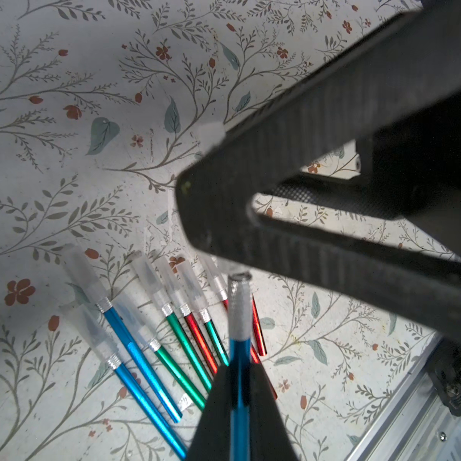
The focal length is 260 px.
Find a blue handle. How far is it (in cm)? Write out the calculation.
Pixel: (111, 315)
Edge pixels: (107, 310), (179, 420)
Apparent span = sqrt((179 - 107)^2 + (420 - 310)^2) = 131 px
Actual span ≈ 9.3 cm
Distance = focal length * actual span / apparent span = 260 * 9.3 / 131 = 18.5 cm
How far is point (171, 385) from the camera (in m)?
0.199
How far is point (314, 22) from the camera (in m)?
0.324
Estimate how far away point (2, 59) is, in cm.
18.7
